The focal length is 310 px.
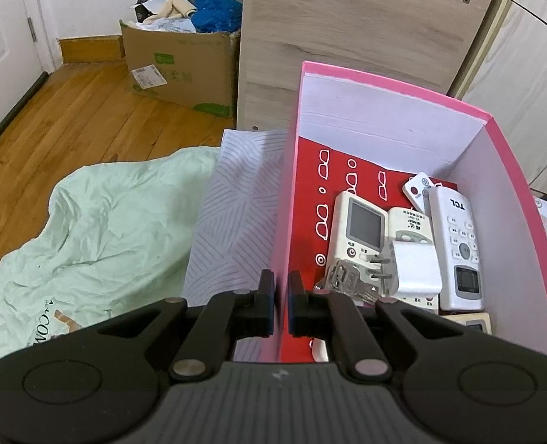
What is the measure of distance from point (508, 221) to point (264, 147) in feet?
0.842

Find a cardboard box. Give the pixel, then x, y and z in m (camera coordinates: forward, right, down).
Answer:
(183,69), at (0.725, -0.240, -0.397)

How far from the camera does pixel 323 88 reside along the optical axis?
25.6cm

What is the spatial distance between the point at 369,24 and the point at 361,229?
0.449 meters

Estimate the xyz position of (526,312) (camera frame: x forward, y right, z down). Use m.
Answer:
(0.182, 0.204, 0.077)

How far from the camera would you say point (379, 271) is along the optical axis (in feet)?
0.754

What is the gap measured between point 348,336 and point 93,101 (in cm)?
109.2

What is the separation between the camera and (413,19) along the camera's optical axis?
44.2 cm

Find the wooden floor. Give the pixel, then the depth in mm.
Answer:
(79, 127), 791 mm

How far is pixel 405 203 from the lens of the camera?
29.5 centimetres

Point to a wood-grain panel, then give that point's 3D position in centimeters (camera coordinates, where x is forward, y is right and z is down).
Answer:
(358,32), at (49.3, 15.9, -35.6)

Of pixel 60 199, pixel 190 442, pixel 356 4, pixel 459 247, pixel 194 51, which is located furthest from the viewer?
pixel 194 51

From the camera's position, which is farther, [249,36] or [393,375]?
[249,36]

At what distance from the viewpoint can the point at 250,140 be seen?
1.078 ft

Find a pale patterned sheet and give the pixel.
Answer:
(229,198)

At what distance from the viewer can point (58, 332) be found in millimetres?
474

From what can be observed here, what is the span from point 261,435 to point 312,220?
213mm

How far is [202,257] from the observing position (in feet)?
0.873

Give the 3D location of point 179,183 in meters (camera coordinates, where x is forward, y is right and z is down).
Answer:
(0.688, -0.215, -0.086)

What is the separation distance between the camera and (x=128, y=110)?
84.3 cm

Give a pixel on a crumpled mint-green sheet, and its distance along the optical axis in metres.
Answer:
(100, 231), 0.595 metres

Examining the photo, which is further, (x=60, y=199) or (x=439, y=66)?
(x=60, y=199)
